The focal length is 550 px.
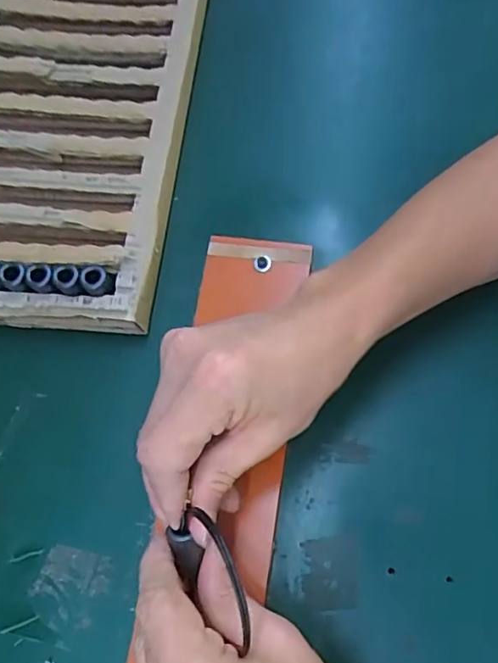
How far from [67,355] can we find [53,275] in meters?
0.05

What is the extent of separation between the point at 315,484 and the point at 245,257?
0.16 m

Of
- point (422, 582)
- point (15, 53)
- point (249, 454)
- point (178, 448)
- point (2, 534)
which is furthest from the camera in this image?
point (15, 53)

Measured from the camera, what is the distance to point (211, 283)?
393 mm

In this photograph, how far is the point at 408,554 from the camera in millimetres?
308

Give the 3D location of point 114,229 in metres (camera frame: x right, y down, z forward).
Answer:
(-0.087, -0.064, 0.395)

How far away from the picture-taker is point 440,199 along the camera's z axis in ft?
1.06

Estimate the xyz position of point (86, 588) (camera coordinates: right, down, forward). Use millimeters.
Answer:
(-96, 156, 325)

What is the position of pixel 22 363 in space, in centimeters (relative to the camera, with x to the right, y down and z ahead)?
(-14.9, 2.5, 39.2)

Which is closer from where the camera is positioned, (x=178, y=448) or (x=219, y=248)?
(x=178, y=448)

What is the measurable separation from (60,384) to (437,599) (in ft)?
0.90

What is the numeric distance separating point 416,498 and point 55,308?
26.1 centimetres

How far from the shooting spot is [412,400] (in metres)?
0.35

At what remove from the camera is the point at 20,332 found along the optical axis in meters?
0.40

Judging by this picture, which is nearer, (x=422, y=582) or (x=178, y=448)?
(x=178, y=448)

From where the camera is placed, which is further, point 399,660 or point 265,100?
point 265,100

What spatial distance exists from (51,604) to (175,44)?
40.8 centimetres

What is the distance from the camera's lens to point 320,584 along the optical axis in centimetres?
30.8

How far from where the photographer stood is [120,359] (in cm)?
38.1

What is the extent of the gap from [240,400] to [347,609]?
0.520 ft

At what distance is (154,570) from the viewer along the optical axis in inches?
10.02

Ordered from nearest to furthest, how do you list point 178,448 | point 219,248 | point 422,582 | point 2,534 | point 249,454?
point 178,448
point 249,454
point 422,582
point 2,534
point 219,248

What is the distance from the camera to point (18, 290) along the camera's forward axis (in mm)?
387
